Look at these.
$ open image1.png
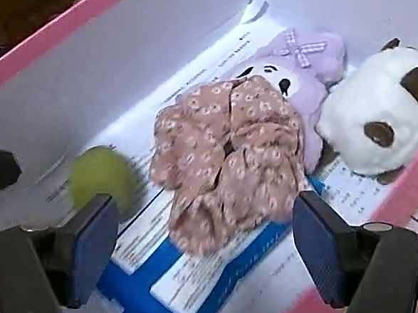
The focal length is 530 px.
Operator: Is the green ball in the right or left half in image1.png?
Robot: left
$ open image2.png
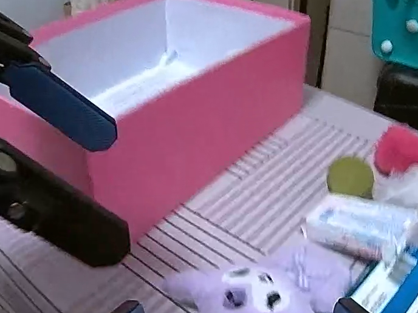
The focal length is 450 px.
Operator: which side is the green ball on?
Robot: right
